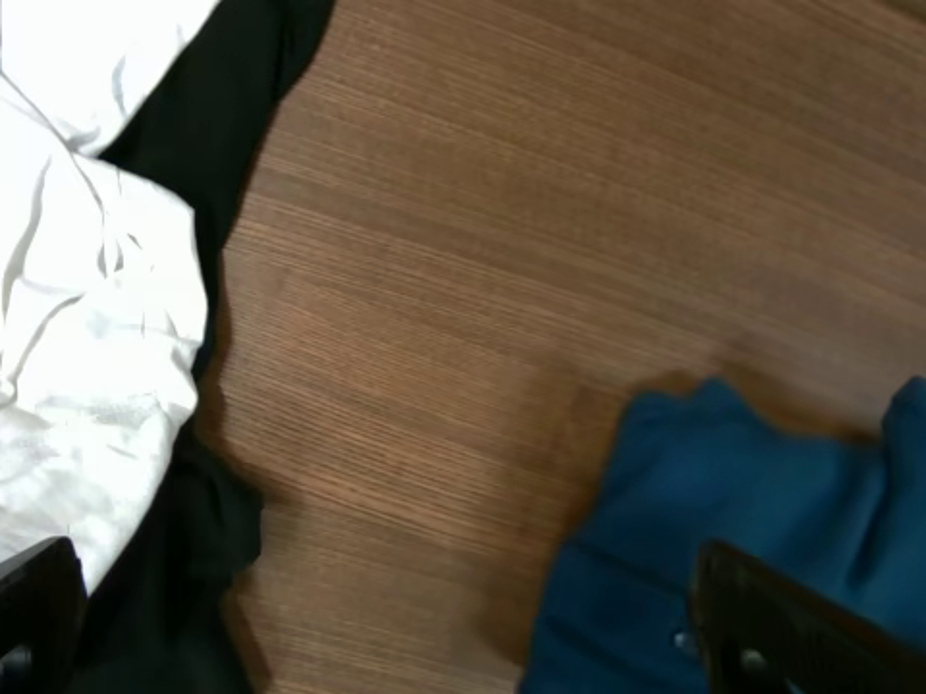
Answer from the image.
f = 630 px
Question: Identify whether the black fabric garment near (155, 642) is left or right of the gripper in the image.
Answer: Easy: left.

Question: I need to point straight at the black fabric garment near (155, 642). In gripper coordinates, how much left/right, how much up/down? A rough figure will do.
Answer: Go 9 cm to the left and 14 cm down.

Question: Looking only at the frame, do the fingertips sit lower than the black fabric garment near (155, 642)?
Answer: No.

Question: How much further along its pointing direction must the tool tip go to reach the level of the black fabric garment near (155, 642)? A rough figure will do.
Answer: Roughly 10 cm ahead of the tips.

